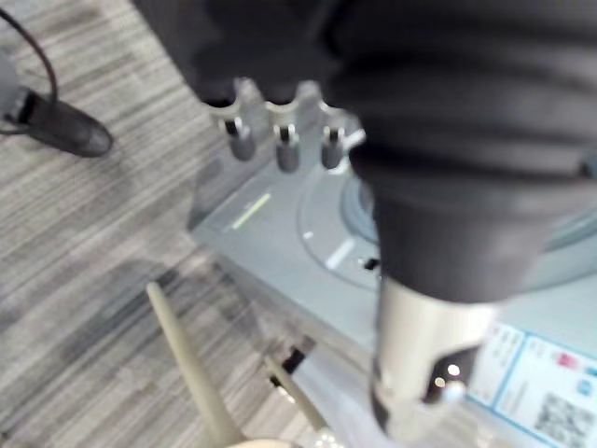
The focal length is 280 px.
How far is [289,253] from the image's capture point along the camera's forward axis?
0.39 metres

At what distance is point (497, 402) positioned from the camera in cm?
18.2

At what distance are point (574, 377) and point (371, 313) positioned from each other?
0.462ft

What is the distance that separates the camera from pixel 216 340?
70.5 cm

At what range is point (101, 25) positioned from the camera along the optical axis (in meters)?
0.45

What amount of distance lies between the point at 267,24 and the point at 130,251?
588mm

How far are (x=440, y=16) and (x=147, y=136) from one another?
588 millimetres

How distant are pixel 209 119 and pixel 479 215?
61.7 cm

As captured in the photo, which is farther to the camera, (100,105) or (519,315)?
(100,105)

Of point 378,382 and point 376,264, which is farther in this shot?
point 376,264

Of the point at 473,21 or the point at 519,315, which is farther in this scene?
the point at 519,315

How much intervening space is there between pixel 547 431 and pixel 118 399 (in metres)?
0.72

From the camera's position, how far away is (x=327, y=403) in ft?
2.40

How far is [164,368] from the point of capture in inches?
24.87

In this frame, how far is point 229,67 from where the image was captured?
77mm

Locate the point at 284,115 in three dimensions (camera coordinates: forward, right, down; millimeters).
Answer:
(134, -11, -55)

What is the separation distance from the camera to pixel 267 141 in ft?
2.19

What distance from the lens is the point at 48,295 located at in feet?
1.56

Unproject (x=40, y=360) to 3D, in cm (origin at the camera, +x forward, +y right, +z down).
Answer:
(48.6, -46.6, 22.9)

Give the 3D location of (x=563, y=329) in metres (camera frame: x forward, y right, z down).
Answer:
(0.192, 0.176, 0.069)

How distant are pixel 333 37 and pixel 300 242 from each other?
0.34 meters

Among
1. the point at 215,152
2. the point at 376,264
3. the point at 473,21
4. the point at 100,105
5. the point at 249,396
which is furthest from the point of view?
the point at 249,396

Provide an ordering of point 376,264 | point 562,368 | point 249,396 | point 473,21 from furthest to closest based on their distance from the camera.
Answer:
1. point 249,396
2. point 376,264
3. point 562,368
4. point 473,21
